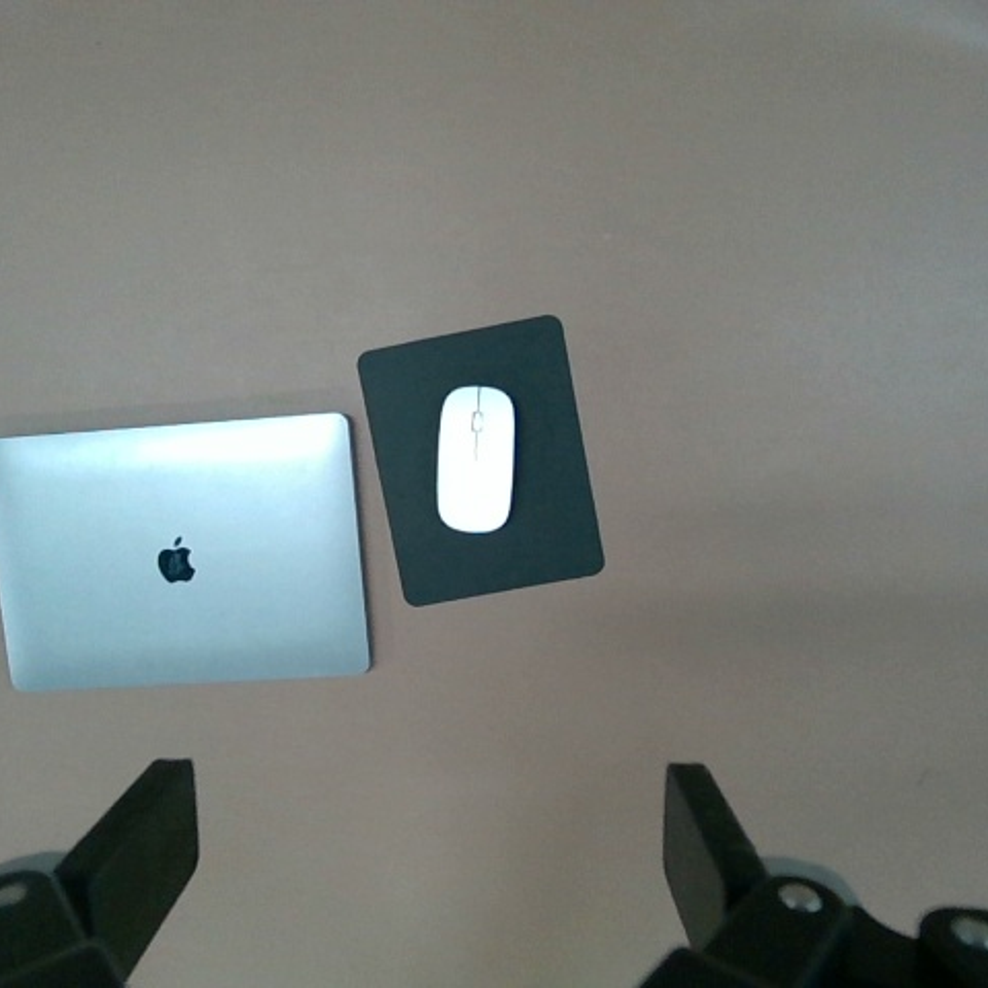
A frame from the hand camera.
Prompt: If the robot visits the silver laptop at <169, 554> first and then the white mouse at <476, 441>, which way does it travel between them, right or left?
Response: right

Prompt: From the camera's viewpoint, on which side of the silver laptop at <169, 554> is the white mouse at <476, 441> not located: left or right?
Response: left

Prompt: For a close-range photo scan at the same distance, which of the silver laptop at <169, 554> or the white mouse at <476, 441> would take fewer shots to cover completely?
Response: the white mouse

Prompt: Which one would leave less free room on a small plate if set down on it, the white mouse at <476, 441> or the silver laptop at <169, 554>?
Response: the silver laptop

